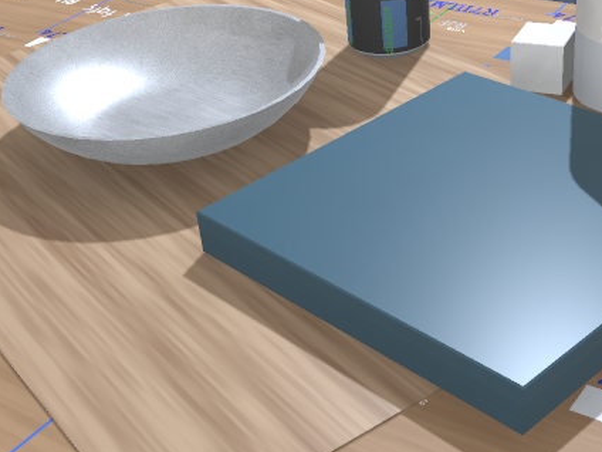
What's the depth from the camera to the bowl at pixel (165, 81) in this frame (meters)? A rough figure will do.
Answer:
0.66 m
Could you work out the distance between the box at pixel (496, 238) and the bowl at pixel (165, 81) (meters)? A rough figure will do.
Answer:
0.29 m
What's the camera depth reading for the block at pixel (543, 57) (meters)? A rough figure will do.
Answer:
0.60 m
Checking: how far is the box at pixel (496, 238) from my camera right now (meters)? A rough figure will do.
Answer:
0.45 m
